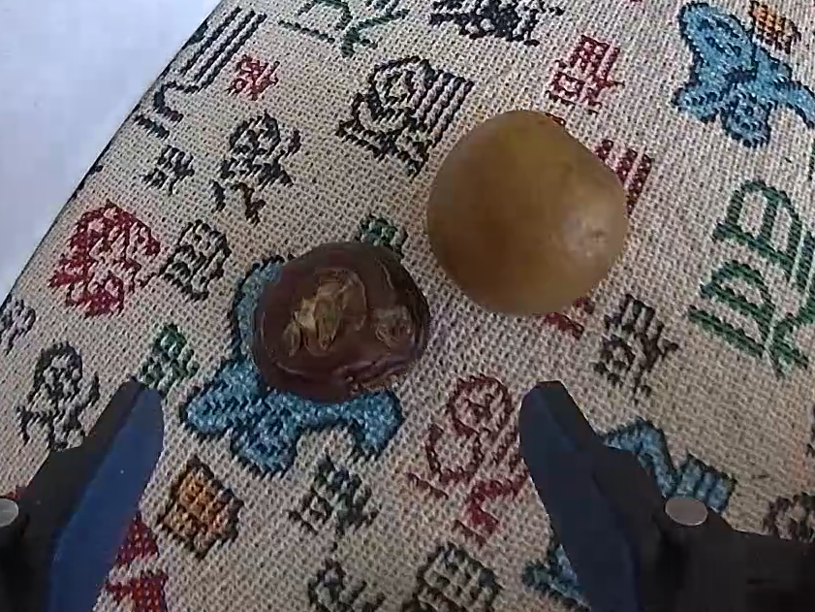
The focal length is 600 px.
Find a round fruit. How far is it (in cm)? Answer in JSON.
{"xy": [524, 217], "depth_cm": 12.3}
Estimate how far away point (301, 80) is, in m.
0.203
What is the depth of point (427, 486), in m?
0.139
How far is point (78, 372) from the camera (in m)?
0.174
